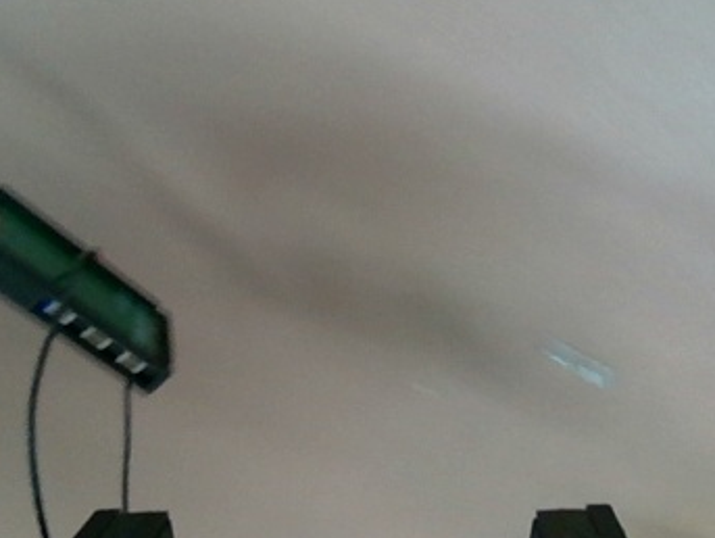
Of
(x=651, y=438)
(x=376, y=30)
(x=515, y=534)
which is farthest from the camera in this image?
(x=515, y=534)

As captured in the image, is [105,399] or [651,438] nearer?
[651,438]

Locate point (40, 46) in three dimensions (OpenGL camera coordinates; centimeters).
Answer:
(-12.3, 8.7, -31.8)

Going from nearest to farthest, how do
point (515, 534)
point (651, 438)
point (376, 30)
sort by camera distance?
point (376, 30) → point (651, 438) → point (515, 534)

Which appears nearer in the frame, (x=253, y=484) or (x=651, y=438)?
(x=651, y=438)

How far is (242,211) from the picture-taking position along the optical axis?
0.322 m

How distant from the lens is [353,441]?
33.9 cm

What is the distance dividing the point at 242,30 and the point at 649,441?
0.225 metres

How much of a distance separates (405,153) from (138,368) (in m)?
0.123

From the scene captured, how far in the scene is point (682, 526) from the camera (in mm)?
324

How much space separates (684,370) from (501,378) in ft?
0.233

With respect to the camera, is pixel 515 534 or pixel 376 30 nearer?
pixel 376 30

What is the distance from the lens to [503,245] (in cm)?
30.7

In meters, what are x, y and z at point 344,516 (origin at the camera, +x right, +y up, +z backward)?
(-0.005, -0.105, -0.348)

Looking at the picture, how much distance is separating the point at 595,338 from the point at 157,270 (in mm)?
177

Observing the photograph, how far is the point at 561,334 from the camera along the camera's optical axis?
1.025 feet

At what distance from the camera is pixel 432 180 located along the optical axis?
12.04 inches

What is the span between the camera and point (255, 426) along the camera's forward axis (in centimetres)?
34.4

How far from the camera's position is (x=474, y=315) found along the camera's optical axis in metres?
0.316

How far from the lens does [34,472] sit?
14.42 inches

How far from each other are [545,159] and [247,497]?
0.190m

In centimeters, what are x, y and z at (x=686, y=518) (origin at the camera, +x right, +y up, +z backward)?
(13.4, -10.1, -32.3)

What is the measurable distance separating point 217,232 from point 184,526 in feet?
0.441
